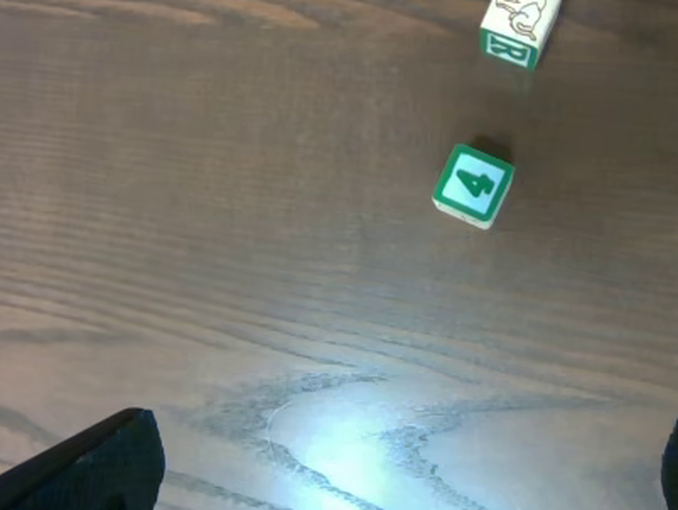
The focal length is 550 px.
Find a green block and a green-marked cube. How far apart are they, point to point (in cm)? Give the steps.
Green block: pixel (501, 48), depth ≈ 27.2 cm
Green-marked cube: pixel (476, 178), depth ≈ 25.4 cm
Offset in the image plane ≈ 6.8 cm
Depth offset = 27.2 − 25.4 = 1.8 cm
Total distance = √(offset in the image plane² + depth offset²) = √(6.8² + 1.8²) = 7.0 cm
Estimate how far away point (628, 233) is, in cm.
27.2
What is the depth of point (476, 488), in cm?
27.2
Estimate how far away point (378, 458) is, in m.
0.280
